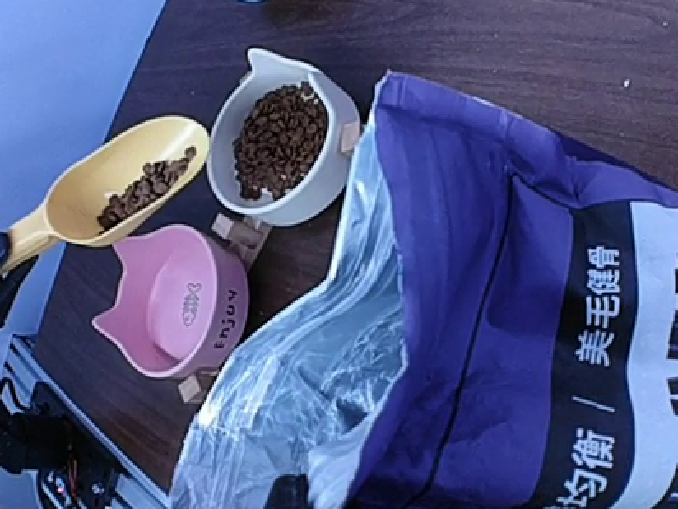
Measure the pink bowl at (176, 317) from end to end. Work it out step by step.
True span ≈ 12.5 cm
Endpoints: (153, 377), (195, 229)
Span in pixels = √((195 - 153)² + (377 - 229)²) = 154 px
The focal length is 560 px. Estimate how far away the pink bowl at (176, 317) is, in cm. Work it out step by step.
Distance = focal length × true span / span in pixels = 560 × 12.5 / 154 = 45.5 cm
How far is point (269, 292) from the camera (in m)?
0.441
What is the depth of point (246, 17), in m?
0.584
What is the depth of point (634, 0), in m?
0.327
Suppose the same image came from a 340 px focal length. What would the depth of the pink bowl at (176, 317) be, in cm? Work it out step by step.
Distance = focal length × true span / span in pixels = 340 × 12.5 / 154 = 27.6 cm
